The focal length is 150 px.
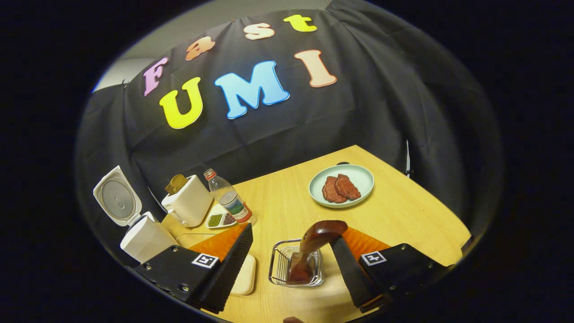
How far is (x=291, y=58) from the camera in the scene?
21.21 inches

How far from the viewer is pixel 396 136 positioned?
1.973 feet

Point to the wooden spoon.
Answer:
(314, 246)

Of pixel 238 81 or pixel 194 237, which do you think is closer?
pixel 194 237

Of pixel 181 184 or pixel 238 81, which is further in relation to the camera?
pixel 238 81

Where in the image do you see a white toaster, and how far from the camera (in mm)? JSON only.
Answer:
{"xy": [188, 207], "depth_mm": 425}

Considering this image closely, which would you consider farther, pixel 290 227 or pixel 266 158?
pixel 266 158

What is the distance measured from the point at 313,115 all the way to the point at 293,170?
0.314 m

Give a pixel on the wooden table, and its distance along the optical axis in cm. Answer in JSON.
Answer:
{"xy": [404, 215], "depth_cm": 22.6}

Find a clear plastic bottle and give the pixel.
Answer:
(228, 198)

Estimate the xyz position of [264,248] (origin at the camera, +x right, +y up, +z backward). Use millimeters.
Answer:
(-57, -237, -293)

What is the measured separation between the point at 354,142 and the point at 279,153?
1.341 ft

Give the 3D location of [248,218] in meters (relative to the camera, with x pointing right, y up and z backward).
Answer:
(-0.115, -0.181, -0.378)

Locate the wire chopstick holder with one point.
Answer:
(280,269)

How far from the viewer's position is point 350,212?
312 millimetres

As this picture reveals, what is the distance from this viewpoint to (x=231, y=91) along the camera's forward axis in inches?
23.49

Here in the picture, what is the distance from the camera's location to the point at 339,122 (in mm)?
666

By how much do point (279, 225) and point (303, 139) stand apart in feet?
1.571

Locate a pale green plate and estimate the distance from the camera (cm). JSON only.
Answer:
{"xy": [363, 179], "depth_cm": 38.2}

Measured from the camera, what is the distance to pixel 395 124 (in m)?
0.563

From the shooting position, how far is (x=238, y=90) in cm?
59.8

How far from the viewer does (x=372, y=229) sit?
0.787ft

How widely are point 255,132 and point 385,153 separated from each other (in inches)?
27.76
